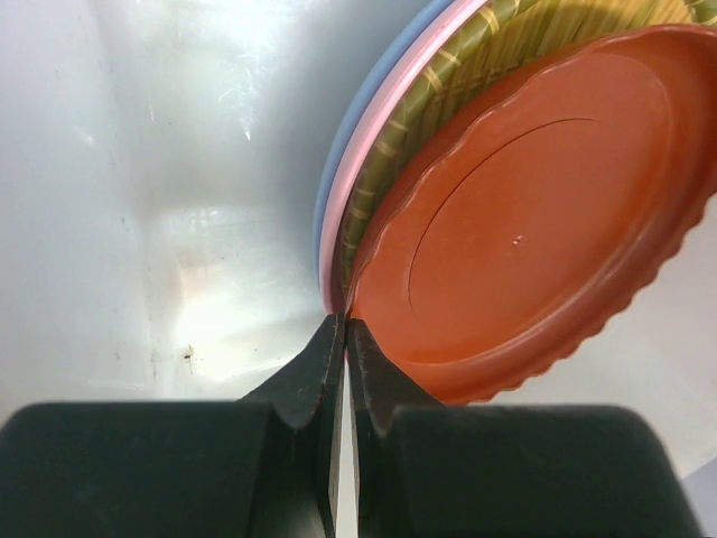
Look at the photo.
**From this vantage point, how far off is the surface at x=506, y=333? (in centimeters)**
Roughly 22.0 centimeters.

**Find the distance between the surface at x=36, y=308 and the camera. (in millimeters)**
The surface at x=36, y=308 sits about 166 millimeters away.

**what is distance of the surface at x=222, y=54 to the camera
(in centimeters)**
I'd estimate 13.7 centimeters.

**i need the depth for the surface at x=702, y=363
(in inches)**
About 9.3 inches from the camera.

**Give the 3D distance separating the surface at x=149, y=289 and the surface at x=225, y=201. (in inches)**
~2.0 inches

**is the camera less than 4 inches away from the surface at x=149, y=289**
no

